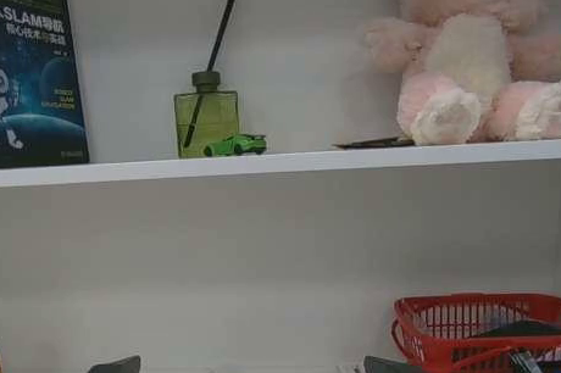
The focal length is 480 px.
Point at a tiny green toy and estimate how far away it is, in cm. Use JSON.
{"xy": [235, 143], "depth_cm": 51.1}
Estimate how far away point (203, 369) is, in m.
0.749
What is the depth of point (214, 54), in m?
0.636
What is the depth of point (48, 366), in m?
0.776
